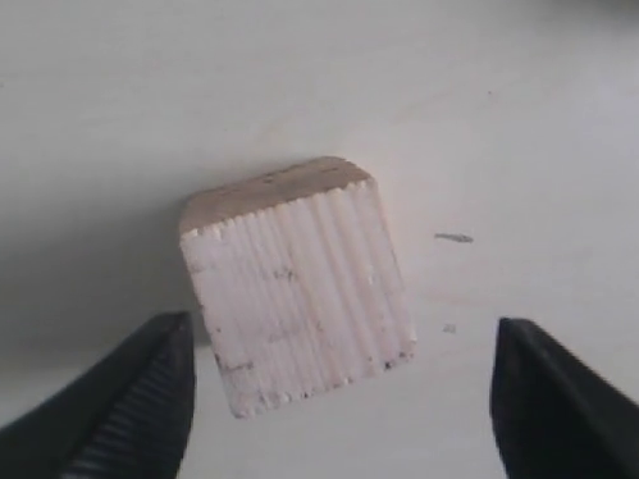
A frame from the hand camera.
<question>Looking at this photo, what's the depth of the small wooden cube near 288,254? (Unit: centimetres)</question>
<answer>14.9</answer>
<question>Does the width of the small wooden cube near 288,254 exceed 10 cm? Reply YES or NO.</question>
<answer>NO</answer>
